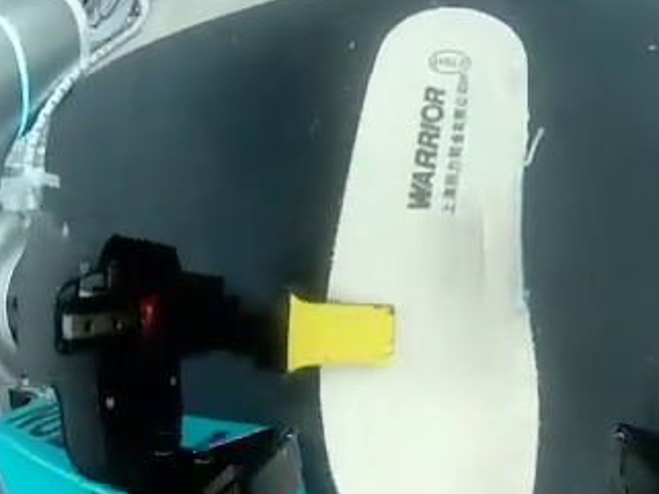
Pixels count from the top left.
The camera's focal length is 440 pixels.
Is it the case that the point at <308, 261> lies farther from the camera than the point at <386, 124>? yes
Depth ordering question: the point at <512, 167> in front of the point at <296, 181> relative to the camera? yes
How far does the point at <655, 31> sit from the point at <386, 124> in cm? 25.7 cm
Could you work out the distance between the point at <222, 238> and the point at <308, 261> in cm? 9.0 cm
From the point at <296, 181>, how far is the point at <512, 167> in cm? 22.4 cm
